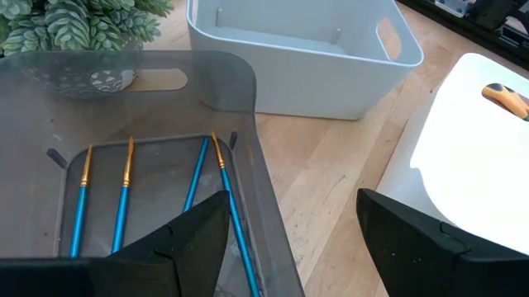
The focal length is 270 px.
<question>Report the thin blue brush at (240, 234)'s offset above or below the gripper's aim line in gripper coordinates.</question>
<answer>67 mm down</answer>
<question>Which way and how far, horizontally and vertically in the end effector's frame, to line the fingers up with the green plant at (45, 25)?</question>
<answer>132 mm left and 71 mm up</answer>
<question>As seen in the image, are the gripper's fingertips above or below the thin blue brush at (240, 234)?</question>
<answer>Above</answer>
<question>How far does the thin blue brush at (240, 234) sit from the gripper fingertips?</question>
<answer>About 97 mm</answer>
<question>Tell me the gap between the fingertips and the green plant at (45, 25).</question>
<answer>About 163 mm</answer>
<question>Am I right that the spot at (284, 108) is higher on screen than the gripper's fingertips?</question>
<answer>Yes</answer>
